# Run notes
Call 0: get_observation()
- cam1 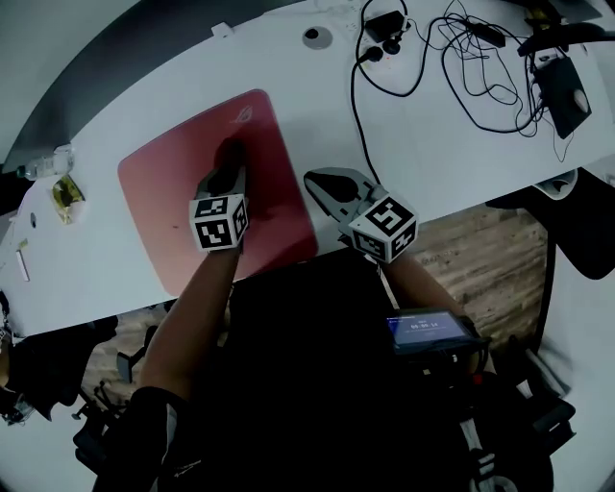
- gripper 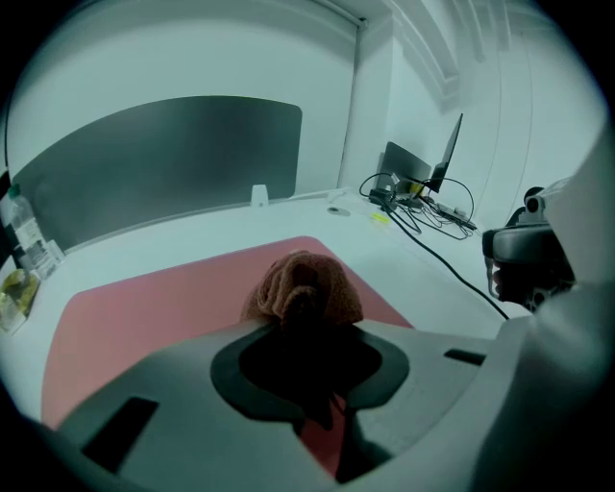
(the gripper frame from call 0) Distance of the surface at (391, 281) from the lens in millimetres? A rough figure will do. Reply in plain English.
188 millimetres or so.
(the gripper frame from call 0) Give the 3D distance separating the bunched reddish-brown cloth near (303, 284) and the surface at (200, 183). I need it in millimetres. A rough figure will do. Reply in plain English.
That's roughly 318 millimetres.
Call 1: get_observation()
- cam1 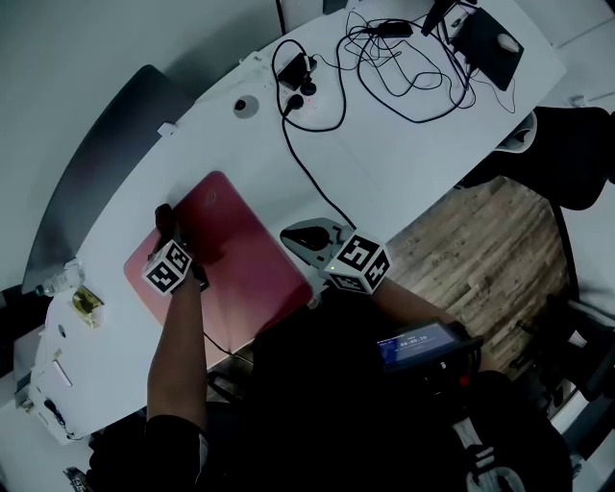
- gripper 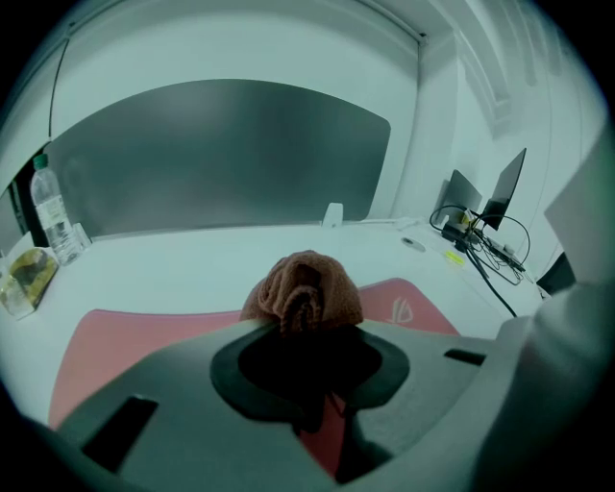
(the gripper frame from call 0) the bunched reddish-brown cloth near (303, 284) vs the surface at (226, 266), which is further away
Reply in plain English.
The surface at (226, 266) is the farther one.
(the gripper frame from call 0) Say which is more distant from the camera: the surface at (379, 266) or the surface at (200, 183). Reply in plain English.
The surface at (200, 183), it's more distant.
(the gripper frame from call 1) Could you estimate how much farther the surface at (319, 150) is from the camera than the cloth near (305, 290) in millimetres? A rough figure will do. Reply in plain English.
Depth difference is 141 millimetres.
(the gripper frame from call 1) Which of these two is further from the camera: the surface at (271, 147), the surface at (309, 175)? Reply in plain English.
The surface at (309, 175) is more distant.
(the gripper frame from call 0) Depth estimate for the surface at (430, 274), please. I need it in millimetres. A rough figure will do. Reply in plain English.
About 209 millimetres.
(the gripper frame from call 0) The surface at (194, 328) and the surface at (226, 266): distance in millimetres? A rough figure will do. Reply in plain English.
About 88 millimetres apart.
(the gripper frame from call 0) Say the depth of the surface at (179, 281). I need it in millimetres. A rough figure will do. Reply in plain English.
The depth is 143 millimetres.
